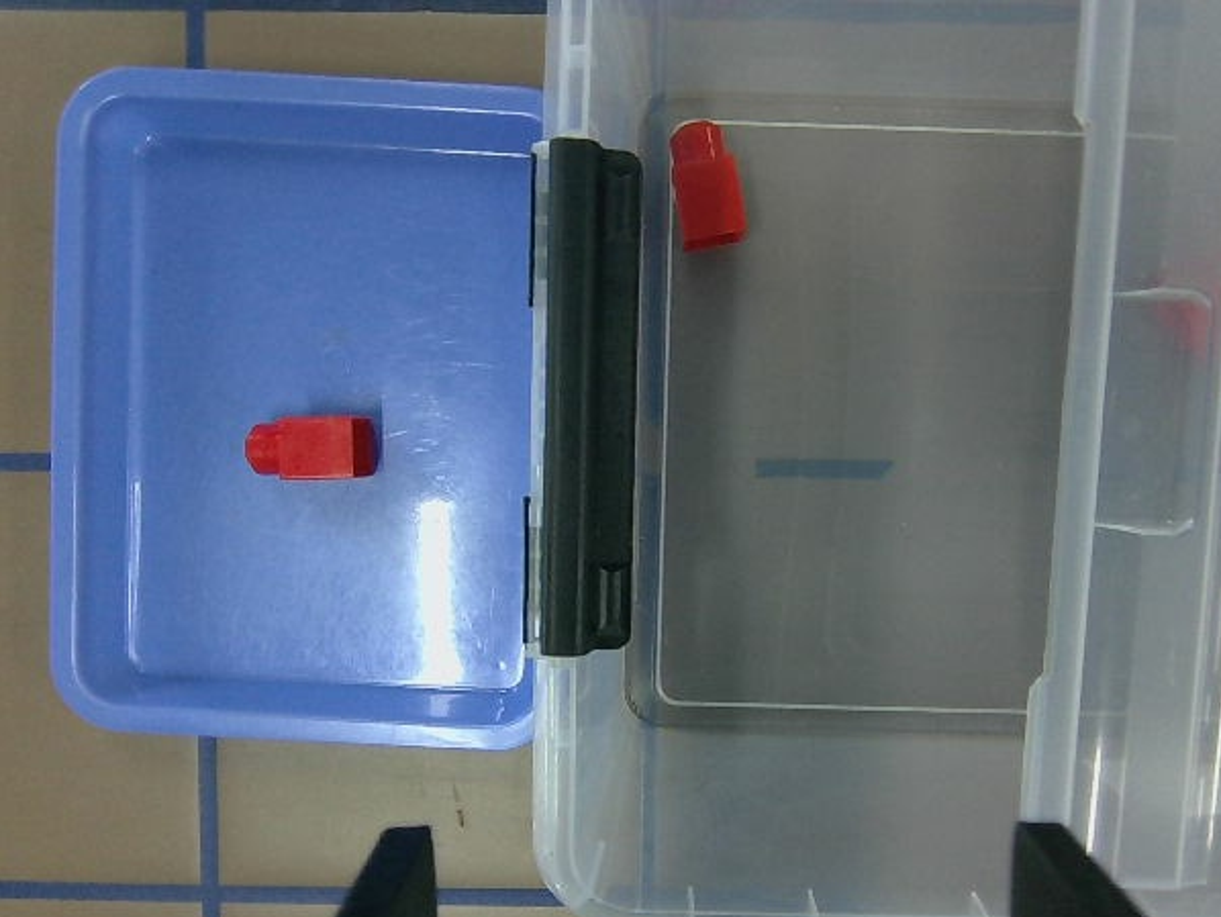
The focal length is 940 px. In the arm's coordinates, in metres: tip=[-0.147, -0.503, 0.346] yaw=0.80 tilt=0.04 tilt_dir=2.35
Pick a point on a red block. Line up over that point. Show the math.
Red block: at (309, 448)
Going straight down, the gripper lands at: (679, 559)
Gap right in the picture ≈ -0.184 m
Gap up in the picture ≈ 0.062 m
Picture right, in the arm's axes = (cos(yaw), sin(yaw)) = (cos(0.80), sin(0.80)) = (0.697, 0.717)
Picture up, in the arm's axes = (-sin(yaw), cos(yaw)) = (-0.717, 0.697)
Move = gap right * picture right + gap up * picture up = -0.184 * (0.697, 0.717) + 0.062 * (-0.717, 0.697) = (-0.173, -0.089) m
Goal = tip + move = (-0.147, -0.503) + (-0.173, -0.089) = (-0.320, -0.592) m
Length of the move = sqrt((-0.173)^2 + (-0.089)^2) = 0.195 m
Lined up before the move (within 0.02 m)? 0.195 >= 0.02, so no
